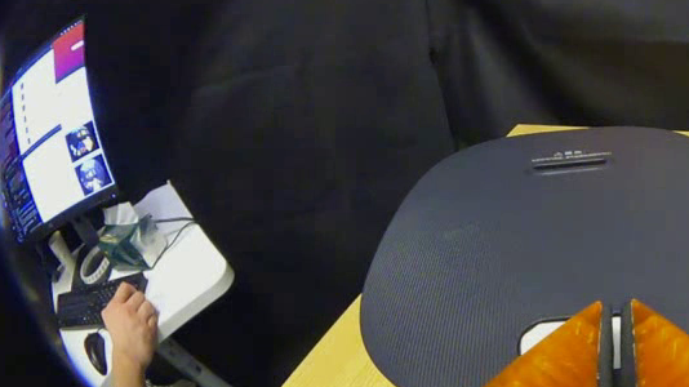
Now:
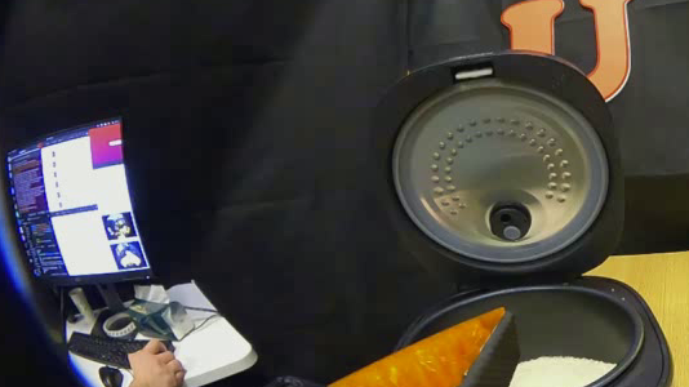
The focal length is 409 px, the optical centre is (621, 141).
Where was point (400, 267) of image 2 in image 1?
[396, 143]
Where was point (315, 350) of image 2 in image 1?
[298, 242]
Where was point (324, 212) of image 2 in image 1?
[312, 85]
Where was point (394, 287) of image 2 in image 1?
[388, 165]
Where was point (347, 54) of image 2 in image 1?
out of view
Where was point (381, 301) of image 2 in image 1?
[374, 182]
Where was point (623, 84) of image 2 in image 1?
out of view
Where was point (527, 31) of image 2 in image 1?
out of view
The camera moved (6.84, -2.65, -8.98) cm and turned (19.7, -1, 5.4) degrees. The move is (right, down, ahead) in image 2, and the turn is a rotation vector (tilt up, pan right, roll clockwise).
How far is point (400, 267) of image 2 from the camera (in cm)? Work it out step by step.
Match in image 1: (396, 143)
Lens distortion: too large to triangulate
Depth ~ 82.3 cm
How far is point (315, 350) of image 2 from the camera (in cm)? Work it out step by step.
Match in image 1: (298, 242)
Lens distortion: too large to triangulate
Depth ~ 60.0 cm
